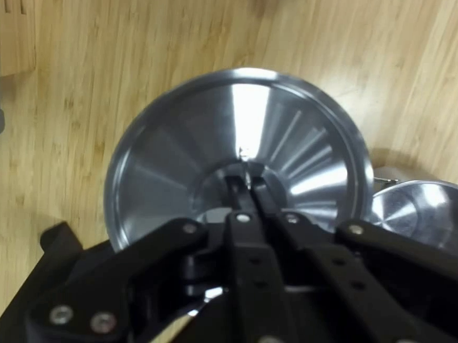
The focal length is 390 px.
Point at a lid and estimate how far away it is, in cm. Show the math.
Position in the image: (247, 115)
Edges: (110, 165), (363, 142)
Span in the image = sqrt((363 - 110)**2 + (165 - 142)**2) = 254 px
Physical span ~ 10.9 cm
Depth = focal length * physical span / span in the image = 390 * 10.9 / 254 = 16.7 cm
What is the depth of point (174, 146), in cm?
16.2
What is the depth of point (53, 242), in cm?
35.0
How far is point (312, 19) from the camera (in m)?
0.300
